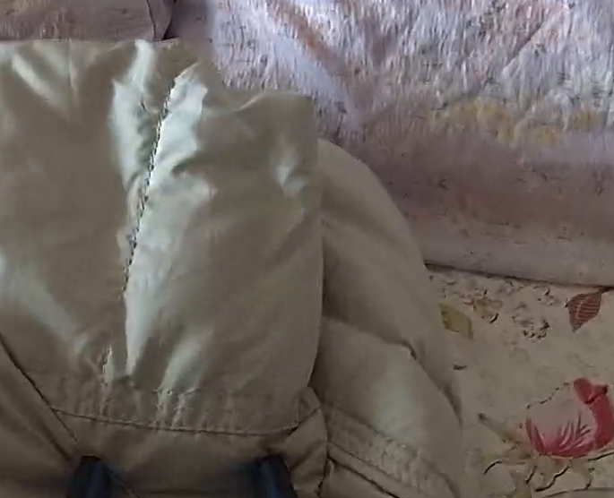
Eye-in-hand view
Q1. Can you estimate how far the spot at pixel (344, 102) is from the spot at pixel (222, 21), in centimetres? Digits only.
A1. 7.5

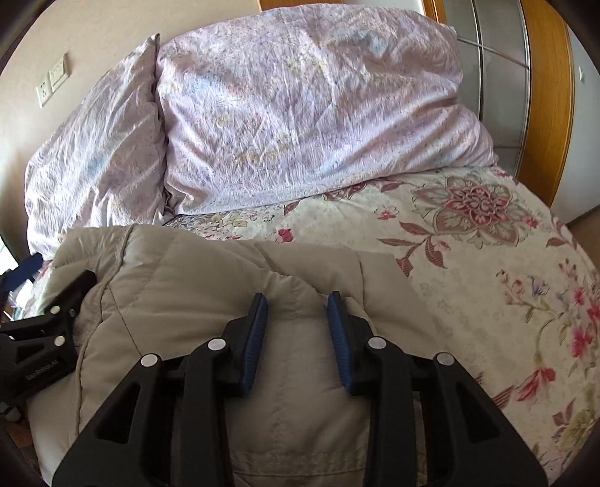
Q2. Can you estimate how far the spot at pixel (288, 264) is from the spot at pixel (461, 244), in centimetres? Digits only.
A2. 19.0

